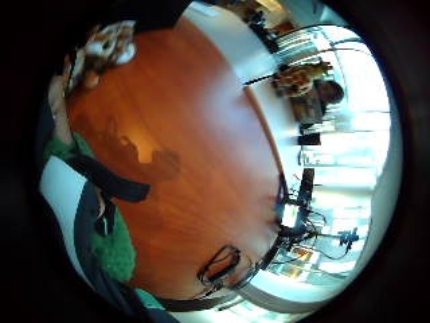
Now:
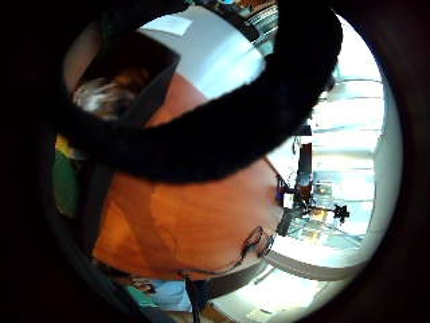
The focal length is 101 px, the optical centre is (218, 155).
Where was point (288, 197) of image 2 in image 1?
[290, 209]
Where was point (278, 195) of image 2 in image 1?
[278, 207]
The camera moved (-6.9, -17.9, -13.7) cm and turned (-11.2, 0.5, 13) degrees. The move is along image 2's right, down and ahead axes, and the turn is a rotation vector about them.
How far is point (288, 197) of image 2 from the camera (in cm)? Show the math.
Match in image 1: (290, 209)
Lens distortion: too large to triangulate
Estimated depth ≈ 57.6 cm
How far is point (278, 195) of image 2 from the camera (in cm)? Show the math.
Match in image 1: (278, 207)
Lens distortion: too large to triangulate
Estimated depth ≈ 59.5 cm
